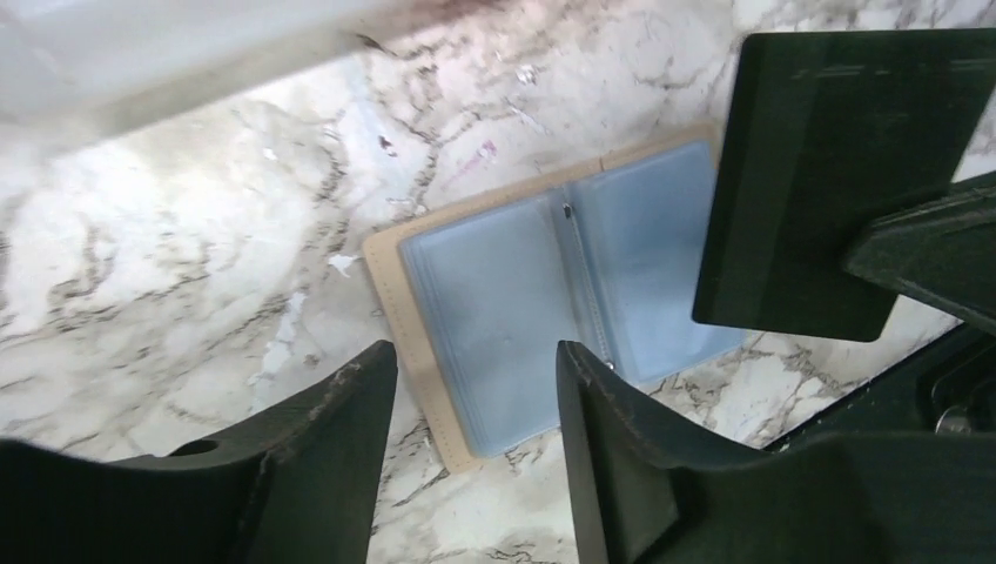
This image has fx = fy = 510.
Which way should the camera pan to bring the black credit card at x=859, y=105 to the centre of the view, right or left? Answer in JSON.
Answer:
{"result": "right"}
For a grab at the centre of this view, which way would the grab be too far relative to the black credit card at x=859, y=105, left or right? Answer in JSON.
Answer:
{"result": "left"}
